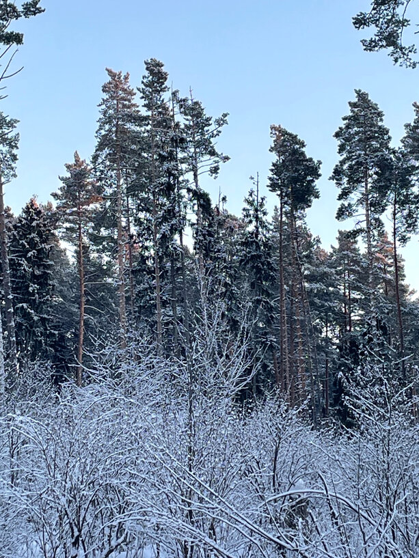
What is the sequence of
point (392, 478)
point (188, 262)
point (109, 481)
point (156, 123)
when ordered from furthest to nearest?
point (188, 262)
point (156, 123)
point (392, 478)
point (109, 481)

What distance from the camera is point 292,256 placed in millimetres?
31081

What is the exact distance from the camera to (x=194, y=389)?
727 cm

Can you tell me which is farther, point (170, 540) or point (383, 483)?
point (383, 483)

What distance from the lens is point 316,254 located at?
152 feet

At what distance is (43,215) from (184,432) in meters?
30.0

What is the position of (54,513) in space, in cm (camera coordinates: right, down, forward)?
(-173, 262, 617)

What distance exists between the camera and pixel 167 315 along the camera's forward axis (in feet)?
89.8

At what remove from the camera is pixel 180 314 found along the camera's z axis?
2628 cm

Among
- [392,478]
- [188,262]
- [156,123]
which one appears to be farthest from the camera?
[188,262]

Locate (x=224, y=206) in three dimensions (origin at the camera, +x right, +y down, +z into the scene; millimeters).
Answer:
(859, -4167, 32126)

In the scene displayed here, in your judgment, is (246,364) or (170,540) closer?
(170,540)

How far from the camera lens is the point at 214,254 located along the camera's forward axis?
26.3 metres

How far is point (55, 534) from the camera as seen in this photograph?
18.9 feet

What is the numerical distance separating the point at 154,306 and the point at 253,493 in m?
23.3

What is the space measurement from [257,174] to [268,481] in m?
22.9

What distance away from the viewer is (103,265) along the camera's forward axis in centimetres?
3955

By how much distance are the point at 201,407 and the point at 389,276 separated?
73.0ft

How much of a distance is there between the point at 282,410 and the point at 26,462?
4825mm

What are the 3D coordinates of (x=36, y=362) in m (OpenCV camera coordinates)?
(-5.75, 2.77, 18.39)

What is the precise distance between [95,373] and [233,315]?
15.7m

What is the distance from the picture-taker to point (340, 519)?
20.6 ft

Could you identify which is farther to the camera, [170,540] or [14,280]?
[14,280]
